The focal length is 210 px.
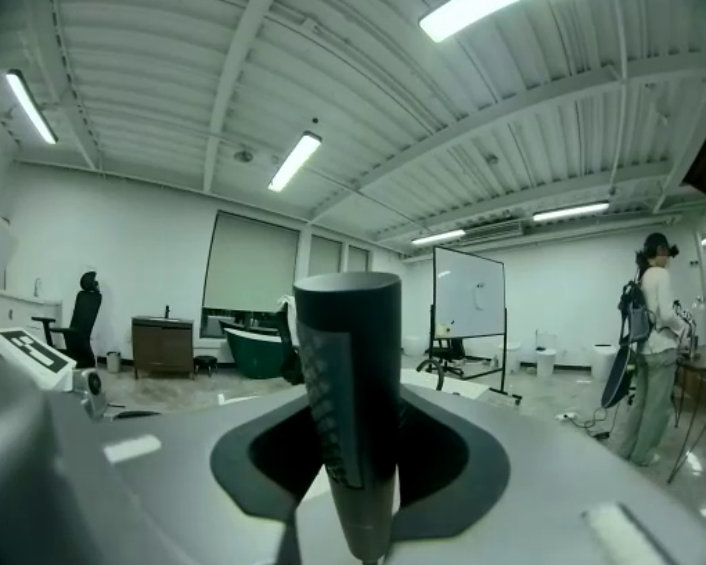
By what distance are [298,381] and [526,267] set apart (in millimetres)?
4538

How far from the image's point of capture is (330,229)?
431.1 cm

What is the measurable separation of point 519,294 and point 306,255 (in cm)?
442.0

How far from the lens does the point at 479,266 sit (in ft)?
7.00

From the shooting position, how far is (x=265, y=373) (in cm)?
283.9

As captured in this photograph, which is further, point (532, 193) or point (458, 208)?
point (458, 208)

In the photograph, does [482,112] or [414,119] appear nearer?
[482,112]

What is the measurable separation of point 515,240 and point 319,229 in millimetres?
4041

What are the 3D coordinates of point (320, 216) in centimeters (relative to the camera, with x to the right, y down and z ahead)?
(-59.6, -119.4, 371.4)

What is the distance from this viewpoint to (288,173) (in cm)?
225.8

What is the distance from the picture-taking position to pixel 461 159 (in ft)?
7.17

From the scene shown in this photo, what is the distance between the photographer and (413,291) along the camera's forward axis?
557.4 centimetres

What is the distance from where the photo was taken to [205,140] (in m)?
1.98

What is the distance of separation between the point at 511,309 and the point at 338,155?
167.35 inches

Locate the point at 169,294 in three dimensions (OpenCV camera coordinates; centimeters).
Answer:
(-283.4, 18.0, 269.1)

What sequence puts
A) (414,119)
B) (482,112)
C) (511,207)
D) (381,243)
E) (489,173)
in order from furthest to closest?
(381,243) > (511,207) > (489,173) > (414,119) > (482,112)

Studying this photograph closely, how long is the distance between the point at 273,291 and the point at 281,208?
152.6 cm

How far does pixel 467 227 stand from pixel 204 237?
4931 millimetres

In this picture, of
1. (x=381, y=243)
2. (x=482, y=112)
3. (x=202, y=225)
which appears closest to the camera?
(x=482, y=112)

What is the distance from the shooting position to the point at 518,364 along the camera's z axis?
312.5cm

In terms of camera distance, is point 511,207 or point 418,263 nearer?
point 511,207

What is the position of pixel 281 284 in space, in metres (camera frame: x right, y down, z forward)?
(-1.354, 0.038, 3.902)

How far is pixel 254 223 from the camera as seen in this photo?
11.880ft
